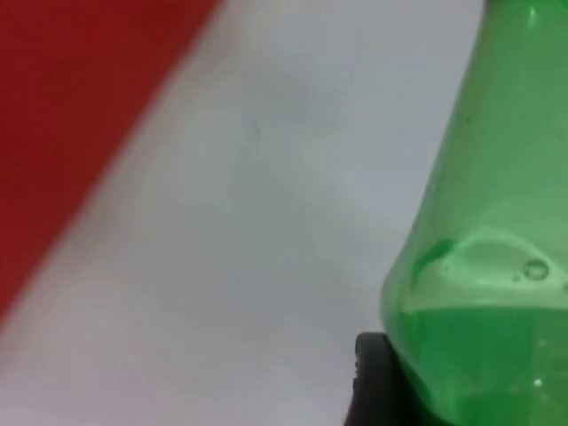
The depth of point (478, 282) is 25.0 cm.
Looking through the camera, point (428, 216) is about 24.2 cm away.
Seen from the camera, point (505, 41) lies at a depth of 23.9 cm.
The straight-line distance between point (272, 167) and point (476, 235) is 9.7 cm.
